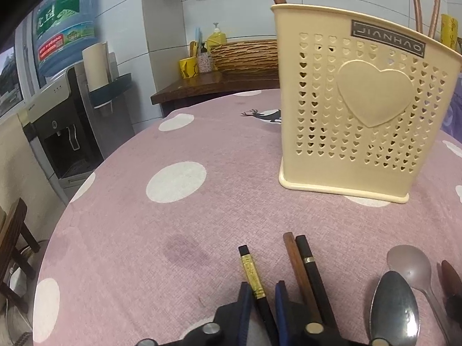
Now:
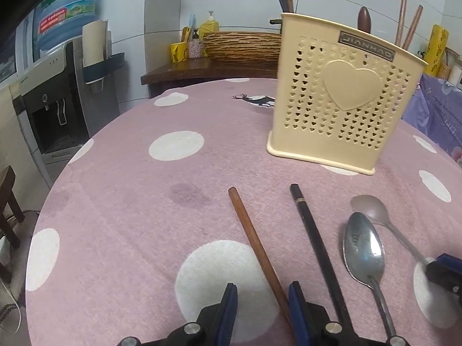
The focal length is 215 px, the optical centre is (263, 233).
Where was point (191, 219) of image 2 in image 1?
[186, 284]
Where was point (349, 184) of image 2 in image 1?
[380, 221]
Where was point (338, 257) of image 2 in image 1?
[362, 329]
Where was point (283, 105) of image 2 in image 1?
[292, 127]
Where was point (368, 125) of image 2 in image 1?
[401, 143]
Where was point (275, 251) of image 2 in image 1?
hidden
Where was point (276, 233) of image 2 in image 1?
hidden
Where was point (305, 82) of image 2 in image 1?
[315, 94]
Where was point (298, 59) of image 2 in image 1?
[303, 65]
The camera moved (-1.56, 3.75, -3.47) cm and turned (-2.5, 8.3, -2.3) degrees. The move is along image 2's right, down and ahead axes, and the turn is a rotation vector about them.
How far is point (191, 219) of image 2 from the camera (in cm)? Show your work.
In image 1: (186, 284)
Lens distortion: too large to triangulate
Depth: about 16.3 cm
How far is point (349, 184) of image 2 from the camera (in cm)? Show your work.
In image 1: (380, 221)
Lens distortion: too large to triangulate
Depth: about 21.2 cm
